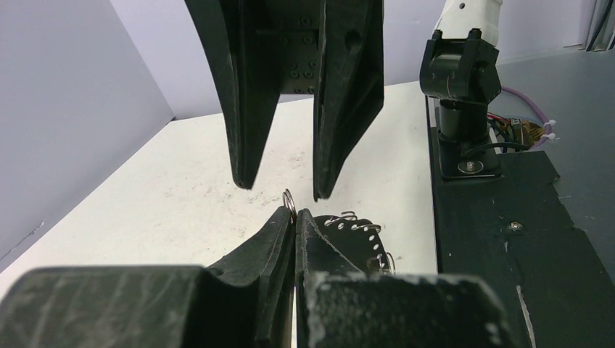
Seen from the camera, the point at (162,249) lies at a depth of 18 inches.
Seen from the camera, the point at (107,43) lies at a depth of 31 inches.
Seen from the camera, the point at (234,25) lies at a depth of 6 inches.
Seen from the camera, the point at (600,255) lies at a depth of 11 inches.
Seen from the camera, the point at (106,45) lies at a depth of 31 inches.
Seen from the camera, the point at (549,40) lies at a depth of 24 inches.
